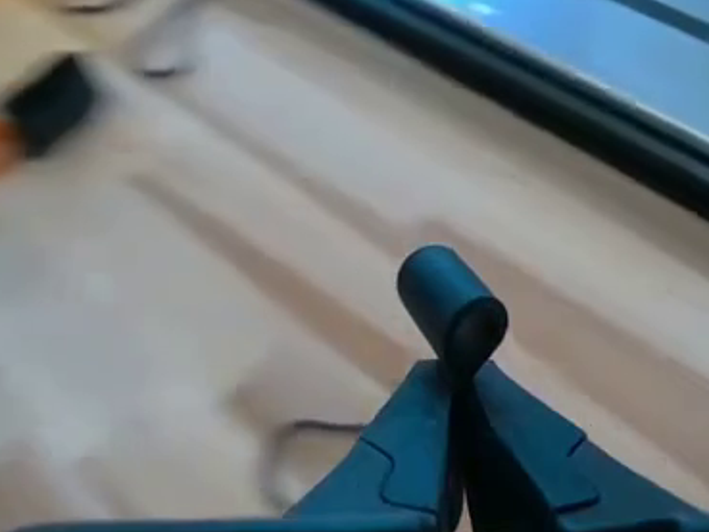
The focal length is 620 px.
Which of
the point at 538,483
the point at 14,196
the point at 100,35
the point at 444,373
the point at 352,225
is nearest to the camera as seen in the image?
the point at 538,483

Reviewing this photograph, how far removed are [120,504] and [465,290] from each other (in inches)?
6.71

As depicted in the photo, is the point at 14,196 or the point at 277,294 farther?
the point at 14,196

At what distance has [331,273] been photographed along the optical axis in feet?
0.830

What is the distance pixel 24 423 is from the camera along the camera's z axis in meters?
0.231

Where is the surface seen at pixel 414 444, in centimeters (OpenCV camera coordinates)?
(0.7, 2.1, 7.1)

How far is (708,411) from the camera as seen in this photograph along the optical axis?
208mm

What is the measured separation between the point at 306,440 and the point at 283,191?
112 mm

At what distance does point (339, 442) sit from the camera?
8.50 inches

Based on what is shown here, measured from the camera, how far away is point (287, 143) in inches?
11.54

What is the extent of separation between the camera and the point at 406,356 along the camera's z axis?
0.757 feet

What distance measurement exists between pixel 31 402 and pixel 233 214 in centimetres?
10.5

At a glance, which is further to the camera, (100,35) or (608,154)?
(100,35)

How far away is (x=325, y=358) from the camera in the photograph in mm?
233

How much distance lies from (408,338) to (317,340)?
1.34 inches

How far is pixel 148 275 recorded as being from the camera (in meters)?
0.261

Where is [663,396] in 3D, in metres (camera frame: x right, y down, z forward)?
(0.110, 0.046, 0.212)

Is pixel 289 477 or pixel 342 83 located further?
pixel 342 83

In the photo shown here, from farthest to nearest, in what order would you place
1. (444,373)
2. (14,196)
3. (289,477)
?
(14,196)
(289,477)
(444,373)

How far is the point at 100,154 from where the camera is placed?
0.982 feet

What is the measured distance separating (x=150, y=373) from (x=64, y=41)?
0.209m

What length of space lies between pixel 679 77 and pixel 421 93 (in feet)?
3.641

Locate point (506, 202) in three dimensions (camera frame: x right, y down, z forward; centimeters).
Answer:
(6.5, -2.7, 26.3)
